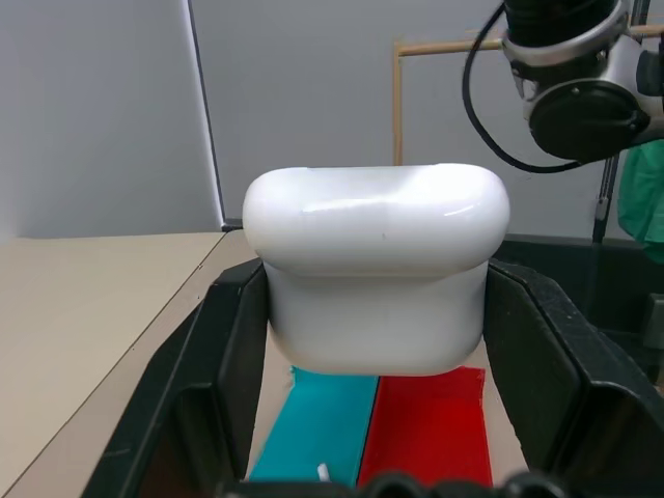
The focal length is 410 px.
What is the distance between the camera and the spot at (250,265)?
0.097 m.

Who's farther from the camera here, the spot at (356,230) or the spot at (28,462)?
The spot at (28,462).

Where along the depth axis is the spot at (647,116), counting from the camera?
0.259 m.

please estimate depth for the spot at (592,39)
0.235 m.

